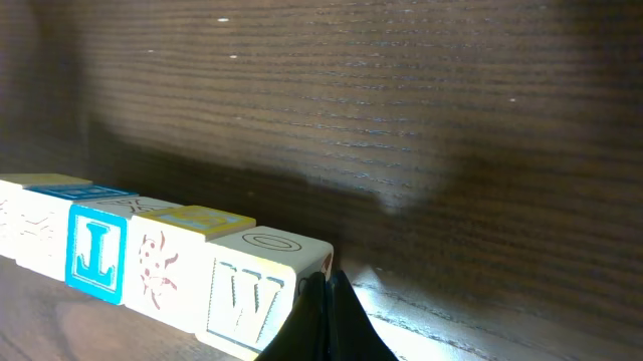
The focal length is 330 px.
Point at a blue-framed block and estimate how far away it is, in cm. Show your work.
Pixel: (96, 282)
Edges: (92, 294), (99, 211)
Size in the image = √((99 − 92)² + (294 − 211)²) = 83 px
Physical size ≈ 2.9 cm
Distance = focal length × physical size / size in the image = 330 × 2.9 / 83 = 11.5 cm
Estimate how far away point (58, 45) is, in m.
0.184
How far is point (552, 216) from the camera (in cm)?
9.5
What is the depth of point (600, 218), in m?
0.090
